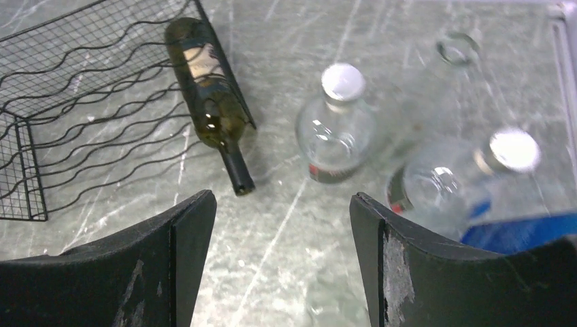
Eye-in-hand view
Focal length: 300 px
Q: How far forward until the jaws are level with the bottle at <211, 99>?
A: Moving straight along its axis, the tool tip reaches the level of the bottle at <211, 99> after 25.5 centimeters.
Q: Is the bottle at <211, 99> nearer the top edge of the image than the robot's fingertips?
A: Yes.
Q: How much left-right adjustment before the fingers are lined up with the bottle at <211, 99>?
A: In the left-right direction, the bottle at <211, 99> is displaced from the claw by 11.2 centimeters to the left.
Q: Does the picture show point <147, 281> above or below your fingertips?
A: Point <147, 281> appears below the fingertips in the picture.
